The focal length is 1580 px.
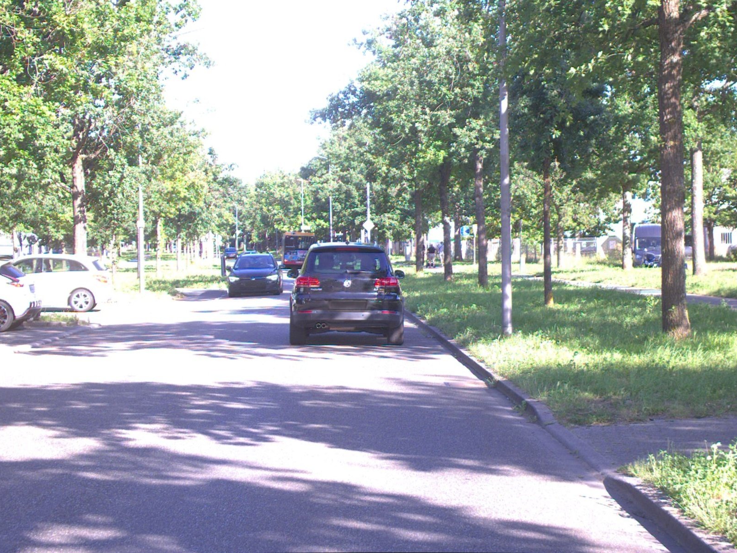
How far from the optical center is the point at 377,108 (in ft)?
184

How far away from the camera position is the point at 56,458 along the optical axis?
1142 centimetres

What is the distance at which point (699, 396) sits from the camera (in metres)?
14.1

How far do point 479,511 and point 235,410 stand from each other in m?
5.71

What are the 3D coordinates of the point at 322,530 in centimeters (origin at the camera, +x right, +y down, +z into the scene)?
(-25, 137, 858)

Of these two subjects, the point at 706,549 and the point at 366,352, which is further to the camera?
the point at 366,352

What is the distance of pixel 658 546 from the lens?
8174 millimetres

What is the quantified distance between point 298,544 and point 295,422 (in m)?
5.44

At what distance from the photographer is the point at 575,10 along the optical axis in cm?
2456

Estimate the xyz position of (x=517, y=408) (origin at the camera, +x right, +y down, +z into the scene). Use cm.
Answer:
(141, 125, 1500)

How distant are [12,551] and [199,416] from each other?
6.15 metres

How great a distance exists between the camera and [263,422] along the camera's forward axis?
13.8 metres

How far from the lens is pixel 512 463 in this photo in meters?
11.2

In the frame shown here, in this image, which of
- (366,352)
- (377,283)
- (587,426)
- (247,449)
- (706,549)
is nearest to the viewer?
(706,549)

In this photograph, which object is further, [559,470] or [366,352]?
[366,352]

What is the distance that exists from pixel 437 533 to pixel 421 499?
1.07 metres

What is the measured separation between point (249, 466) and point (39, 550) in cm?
307

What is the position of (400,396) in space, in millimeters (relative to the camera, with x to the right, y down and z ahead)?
(327, 1215, 16112)

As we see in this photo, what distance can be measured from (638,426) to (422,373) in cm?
611

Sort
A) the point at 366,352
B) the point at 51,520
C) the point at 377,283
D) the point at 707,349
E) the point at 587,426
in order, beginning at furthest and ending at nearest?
the point at 377,283 → the point at 366,352 → the point at 707,349 → the point at 587,426 → the point at 51,520

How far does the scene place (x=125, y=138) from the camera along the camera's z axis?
51094mm

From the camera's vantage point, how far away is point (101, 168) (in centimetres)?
5124

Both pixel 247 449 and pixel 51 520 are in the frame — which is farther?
pixel 247 449
